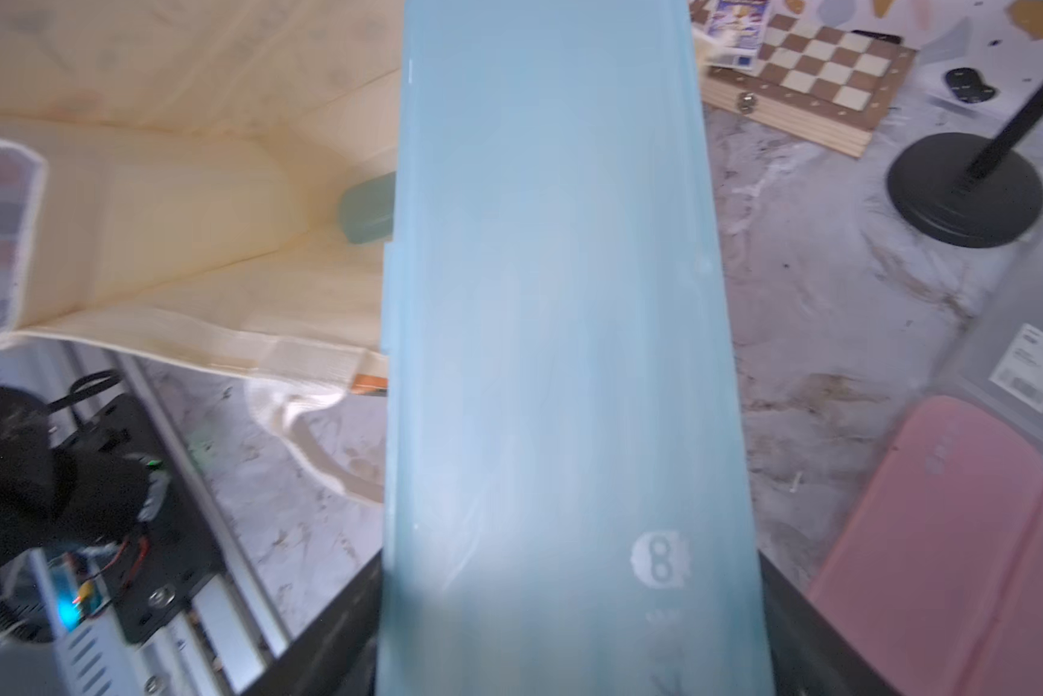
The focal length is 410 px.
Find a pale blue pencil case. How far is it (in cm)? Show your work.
Position in the image: (563, 286)
Edge pixels: (385, 333), (730, 333)
Span in the image = 730 − 385 = 345 px
True span ≈ 7.1 cm
Depth = focal length × true span ÷ span in the image = 410 × 7.1 ÷ 345 = 8.4 cm
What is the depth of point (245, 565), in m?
0.31
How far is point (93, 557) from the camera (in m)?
0.31
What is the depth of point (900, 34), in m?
0.43
